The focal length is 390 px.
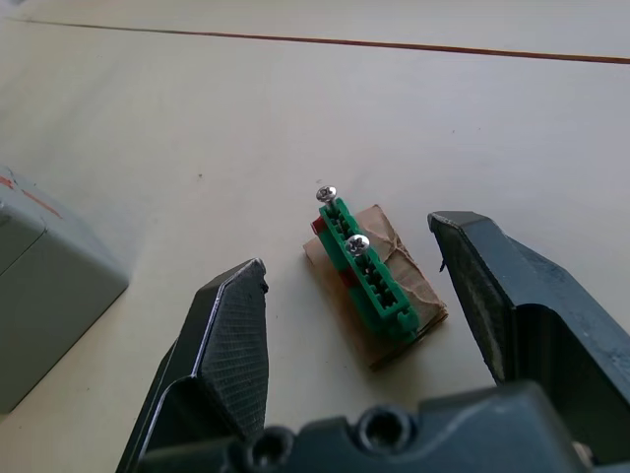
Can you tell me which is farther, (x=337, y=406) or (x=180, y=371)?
(x=337, y=406)

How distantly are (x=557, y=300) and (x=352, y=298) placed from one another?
0.060 metres

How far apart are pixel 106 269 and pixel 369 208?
0.109 m

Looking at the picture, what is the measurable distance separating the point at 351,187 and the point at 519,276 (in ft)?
0.301

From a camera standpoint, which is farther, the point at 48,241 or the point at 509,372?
the point at 48,241

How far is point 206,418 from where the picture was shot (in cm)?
6.7

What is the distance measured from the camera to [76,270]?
0.147 m

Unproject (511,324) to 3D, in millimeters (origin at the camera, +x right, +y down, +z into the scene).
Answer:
(32, 15, 63)

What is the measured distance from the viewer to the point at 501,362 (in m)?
0.069

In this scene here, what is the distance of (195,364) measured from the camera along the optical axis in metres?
0.064

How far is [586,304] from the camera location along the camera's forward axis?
6.2 cm

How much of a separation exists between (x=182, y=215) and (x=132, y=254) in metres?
0.029

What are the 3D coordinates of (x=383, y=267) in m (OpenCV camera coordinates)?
(0.018, 0.010, 0.105)

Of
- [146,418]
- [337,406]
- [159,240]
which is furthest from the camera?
[159,240]

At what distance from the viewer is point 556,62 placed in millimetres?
154

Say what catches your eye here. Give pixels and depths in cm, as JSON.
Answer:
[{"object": "green screw strip", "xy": [359, 270], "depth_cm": 10.9}]

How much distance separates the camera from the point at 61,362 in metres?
0.158

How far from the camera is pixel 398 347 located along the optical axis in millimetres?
114
